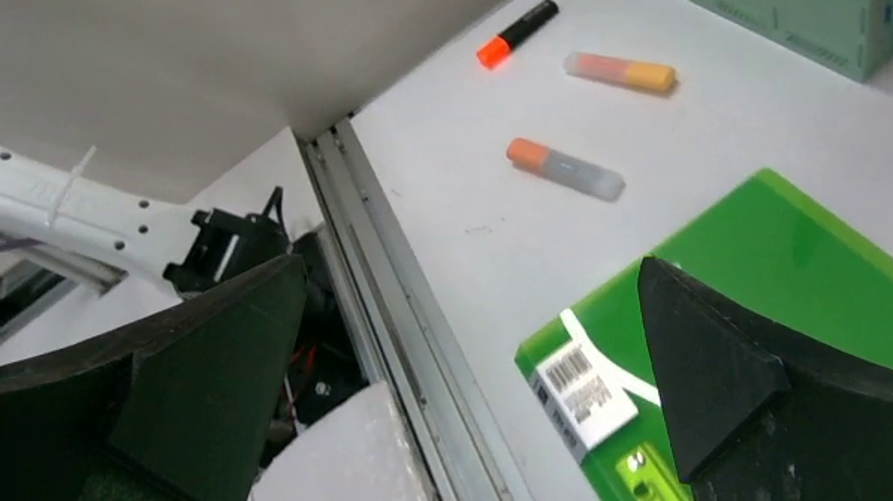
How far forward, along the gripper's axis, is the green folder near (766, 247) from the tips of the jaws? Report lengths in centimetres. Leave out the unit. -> 16.1
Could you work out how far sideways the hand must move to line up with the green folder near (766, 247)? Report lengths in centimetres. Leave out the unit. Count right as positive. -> 20.1
